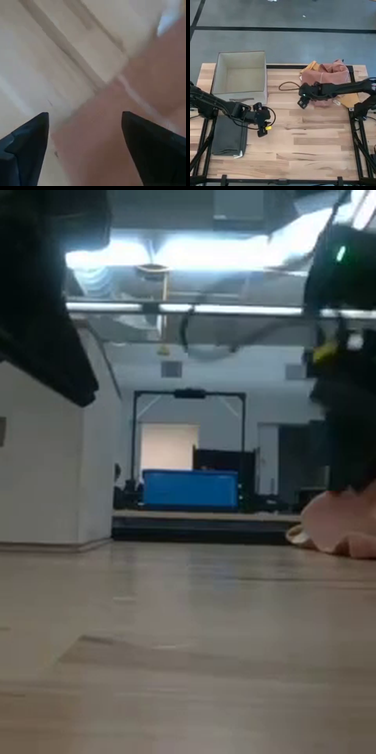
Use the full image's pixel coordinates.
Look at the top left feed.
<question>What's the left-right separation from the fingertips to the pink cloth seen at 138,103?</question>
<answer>right 6.3 cm</answer>
